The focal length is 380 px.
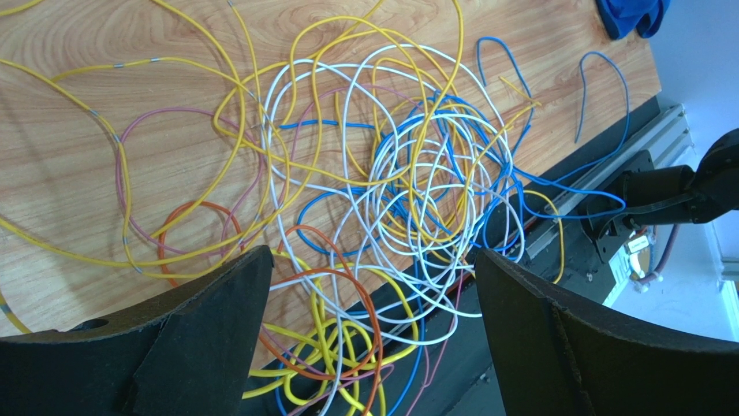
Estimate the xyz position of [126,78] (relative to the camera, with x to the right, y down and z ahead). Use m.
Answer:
(-0.114, -0.061, 0.170)

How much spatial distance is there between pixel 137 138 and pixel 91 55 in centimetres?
4.0

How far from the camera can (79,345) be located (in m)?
0.053

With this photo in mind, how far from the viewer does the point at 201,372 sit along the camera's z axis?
0.089 meters

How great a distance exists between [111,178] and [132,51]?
61mm

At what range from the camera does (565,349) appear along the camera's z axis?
0.258 feet

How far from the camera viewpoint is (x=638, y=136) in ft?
1.675

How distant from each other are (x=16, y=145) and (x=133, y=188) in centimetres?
4.2

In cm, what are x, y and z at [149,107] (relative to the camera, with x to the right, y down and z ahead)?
(-10.6, -4.9, 17.5)

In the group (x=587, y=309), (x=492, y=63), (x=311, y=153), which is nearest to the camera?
(x=587, y=309)

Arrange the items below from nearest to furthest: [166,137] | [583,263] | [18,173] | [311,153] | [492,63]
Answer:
[18,173] < [166,137] < [311,153] < [492,63] < [583,263]

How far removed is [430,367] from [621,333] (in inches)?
7.82

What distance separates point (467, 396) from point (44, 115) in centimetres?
28.7

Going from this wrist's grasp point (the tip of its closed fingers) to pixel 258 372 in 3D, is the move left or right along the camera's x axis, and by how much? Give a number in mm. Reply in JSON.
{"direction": "left", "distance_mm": 52}

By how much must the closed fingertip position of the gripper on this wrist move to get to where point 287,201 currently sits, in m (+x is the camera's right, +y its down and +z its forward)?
(-0.047, -0.025, 0.058)

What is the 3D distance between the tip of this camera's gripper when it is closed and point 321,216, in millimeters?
77

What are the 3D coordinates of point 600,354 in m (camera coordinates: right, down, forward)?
(0.041, 0.026, 0.067)

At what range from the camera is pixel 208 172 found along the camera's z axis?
187 millimetres

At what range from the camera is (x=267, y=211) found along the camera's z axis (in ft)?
0.659

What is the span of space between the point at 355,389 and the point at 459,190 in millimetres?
155

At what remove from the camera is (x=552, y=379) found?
84 mm

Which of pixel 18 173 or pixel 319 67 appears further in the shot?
pixel 319 67

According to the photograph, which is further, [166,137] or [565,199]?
[565,199]

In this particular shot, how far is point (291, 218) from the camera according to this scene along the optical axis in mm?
208

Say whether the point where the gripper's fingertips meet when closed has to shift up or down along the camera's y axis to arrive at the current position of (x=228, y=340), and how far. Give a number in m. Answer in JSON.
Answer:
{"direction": "down", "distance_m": 0.017}

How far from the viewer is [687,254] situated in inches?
21.58
